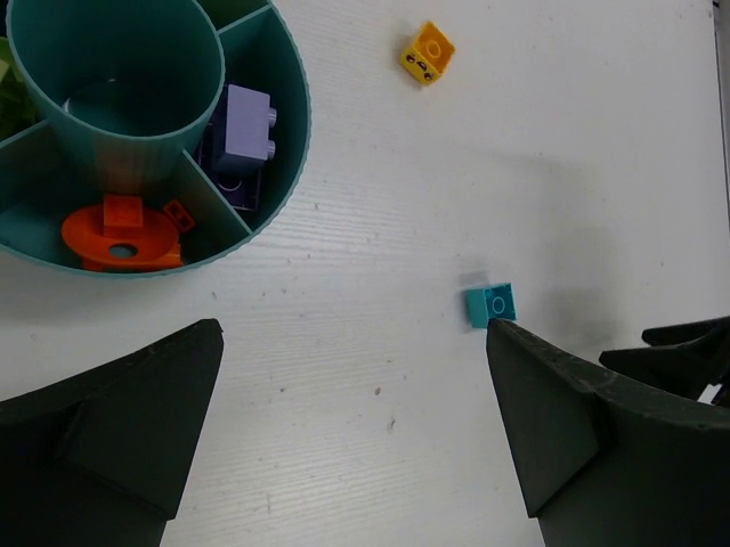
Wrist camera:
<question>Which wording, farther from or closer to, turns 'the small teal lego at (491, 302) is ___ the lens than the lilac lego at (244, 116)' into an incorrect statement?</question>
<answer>closer to</answer>
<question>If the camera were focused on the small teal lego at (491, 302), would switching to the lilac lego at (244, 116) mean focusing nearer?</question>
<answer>yes</answer>
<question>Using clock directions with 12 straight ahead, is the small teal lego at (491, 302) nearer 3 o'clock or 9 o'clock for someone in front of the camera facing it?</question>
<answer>9 o'clock</answer>
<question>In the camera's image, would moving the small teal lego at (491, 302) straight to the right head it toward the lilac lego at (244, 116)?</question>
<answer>no</answer>
